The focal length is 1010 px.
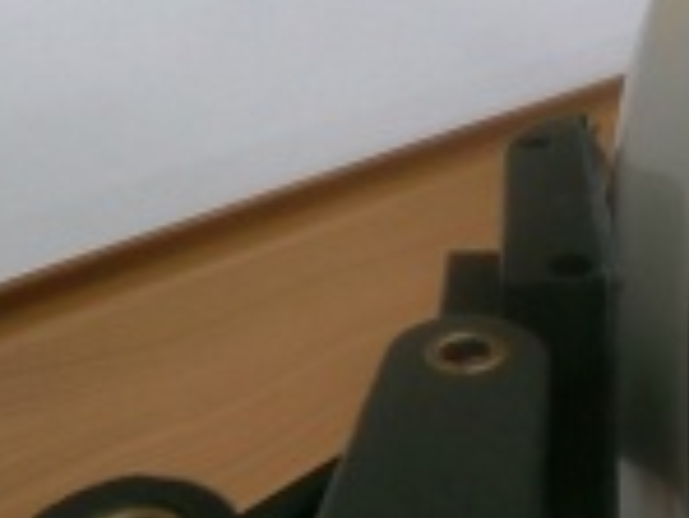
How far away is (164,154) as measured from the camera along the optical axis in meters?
0.312

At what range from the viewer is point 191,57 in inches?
12.99

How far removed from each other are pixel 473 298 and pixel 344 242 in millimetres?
219

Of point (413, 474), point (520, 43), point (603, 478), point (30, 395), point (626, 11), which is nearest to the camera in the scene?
point (413, 474)

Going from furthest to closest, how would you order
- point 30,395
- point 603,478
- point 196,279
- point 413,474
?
point 196,279
point 30,395
point 603,478
point 413,474

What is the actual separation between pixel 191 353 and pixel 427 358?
0.693 feet

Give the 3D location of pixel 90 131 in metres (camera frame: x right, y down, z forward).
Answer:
(-0.070, -0.037, 0.308)

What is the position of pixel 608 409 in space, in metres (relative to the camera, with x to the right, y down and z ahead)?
(0.023, 0.013, 0.085)

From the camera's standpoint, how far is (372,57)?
1.162 ft

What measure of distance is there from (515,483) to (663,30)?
52 millimetres

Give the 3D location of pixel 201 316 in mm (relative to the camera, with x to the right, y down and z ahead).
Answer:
(-37, 16, 288)

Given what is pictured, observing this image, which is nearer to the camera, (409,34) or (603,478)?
(603,478)

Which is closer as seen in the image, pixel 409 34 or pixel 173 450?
pixel 173 450

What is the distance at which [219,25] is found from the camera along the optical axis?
339 mm

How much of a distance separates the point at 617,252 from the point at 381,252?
0.736 ft

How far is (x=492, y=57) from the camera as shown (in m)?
0.373

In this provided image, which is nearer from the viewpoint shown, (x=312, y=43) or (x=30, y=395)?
(x=30, y=395)

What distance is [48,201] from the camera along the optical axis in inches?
11.58

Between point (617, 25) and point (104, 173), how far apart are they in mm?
219

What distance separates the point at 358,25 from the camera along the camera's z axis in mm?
359

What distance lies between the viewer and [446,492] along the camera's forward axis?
0.063 meters

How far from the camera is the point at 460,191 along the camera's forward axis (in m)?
0.335

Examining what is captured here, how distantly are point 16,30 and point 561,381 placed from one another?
26.8 cm
